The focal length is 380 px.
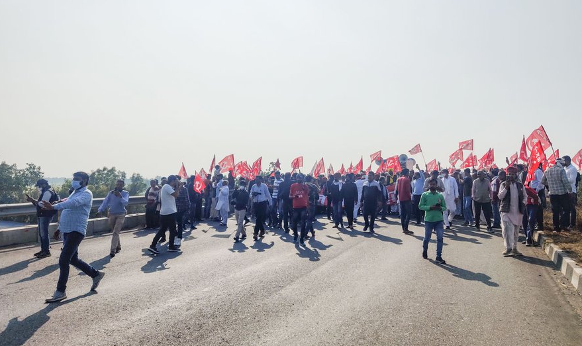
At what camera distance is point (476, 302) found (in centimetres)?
532

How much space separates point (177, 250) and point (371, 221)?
6169 millimetres

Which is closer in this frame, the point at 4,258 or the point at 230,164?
the point at 4,258

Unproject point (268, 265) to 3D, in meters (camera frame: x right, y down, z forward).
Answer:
(-0.46, 1.88, 7.73)

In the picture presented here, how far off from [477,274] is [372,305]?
2.90 meters

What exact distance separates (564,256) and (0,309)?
31.7 ft

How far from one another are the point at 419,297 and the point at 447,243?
530cm

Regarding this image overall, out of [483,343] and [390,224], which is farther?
[390,224]

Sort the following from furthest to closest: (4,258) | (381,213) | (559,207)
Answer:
1. (381,213)
2. (559,207)
3. (4,258)

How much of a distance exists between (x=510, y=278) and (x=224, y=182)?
411 inches

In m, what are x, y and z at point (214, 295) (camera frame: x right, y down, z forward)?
(-1.12, 1.82, 5.63)

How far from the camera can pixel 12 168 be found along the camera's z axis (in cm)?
4787

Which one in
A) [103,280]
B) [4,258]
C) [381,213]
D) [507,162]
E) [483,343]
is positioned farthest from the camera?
[507,162]

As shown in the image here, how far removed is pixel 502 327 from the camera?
4473mm

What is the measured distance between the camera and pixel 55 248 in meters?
9.52

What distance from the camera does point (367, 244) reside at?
33.5 feet

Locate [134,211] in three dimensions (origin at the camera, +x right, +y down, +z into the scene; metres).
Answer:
(-19.18, 4.69, 46.98)

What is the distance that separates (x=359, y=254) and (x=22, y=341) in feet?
21.2

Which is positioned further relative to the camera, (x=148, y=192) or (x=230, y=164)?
(x=230, y=164)

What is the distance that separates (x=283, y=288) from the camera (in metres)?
5.98

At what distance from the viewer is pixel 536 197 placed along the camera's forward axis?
9862 mm

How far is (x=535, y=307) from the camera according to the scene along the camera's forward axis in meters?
5.19

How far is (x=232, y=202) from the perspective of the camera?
37.3 ft
